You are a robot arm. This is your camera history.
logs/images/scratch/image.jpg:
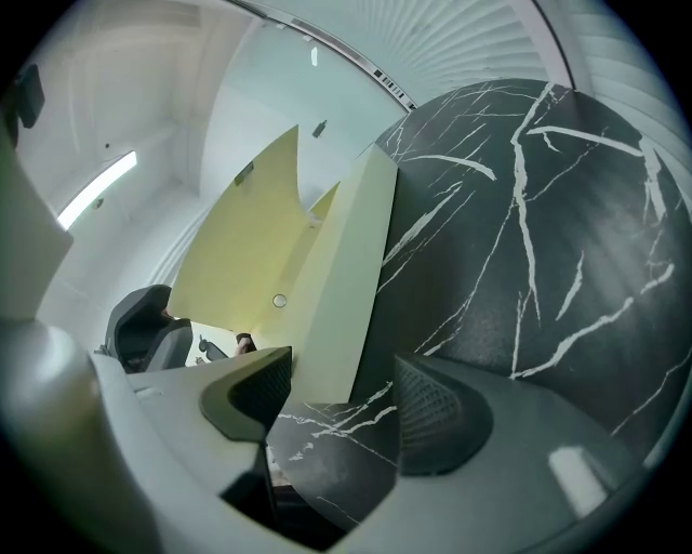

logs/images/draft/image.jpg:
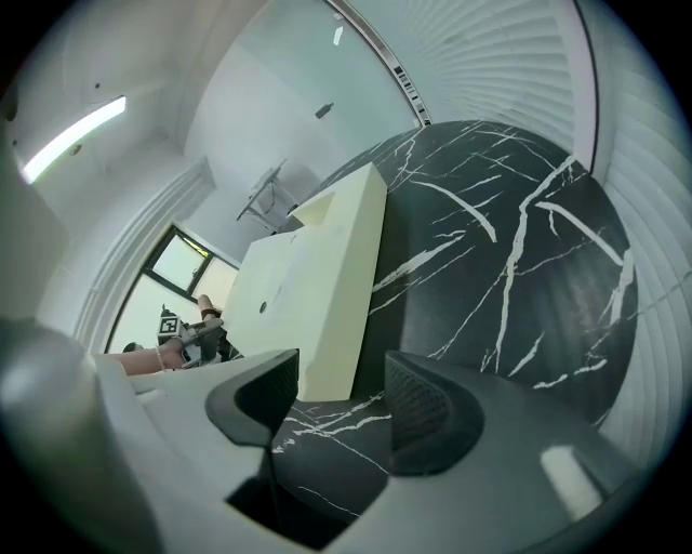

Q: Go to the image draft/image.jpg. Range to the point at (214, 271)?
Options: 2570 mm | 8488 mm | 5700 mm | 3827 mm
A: 2570 mm
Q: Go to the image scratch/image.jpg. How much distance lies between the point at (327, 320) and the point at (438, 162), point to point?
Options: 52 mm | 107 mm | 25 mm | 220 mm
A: 220 mm
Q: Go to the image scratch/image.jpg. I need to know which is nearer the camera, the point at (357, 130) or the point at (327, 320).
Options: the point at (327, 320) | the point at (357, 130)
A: the point at (327, 320)
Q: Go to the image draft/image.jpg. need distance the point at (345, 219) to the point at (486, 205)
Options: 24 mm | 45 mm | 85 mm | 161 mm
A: 161 mm
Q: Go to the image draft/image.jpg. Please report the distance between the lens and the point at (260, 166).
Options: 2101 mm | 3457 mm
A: 2101 mm
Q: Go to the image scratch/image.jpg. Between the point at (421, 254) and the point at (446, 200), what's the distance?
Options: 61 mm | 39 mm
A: 61 mm
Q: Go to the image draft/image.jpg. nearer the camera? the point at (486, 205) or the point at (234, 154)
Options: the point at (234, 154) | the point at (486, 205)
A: the point at (486, 205)
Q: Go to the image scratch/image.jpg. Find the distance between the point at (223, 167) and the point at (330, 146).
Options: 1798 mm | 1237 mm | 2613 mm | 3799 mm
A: 1798 mm
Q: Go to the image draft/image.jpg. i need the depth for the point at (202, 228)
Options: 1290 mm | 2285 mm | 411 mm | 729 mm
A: 2285 mm
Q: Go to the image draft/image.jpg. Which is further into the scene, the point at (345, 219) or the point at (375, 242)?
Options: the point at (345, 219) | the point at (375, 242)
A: the point at (375, 242)
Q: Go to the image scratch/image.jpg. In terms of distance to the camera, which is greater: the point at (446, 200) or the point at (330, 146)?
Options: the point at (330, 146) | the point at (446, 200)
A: the point at (330, 146)
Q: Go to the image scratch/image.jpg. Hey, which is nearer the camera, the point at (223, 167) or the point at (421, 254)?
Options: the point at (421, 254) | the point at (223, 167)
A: the point at (421, 254)
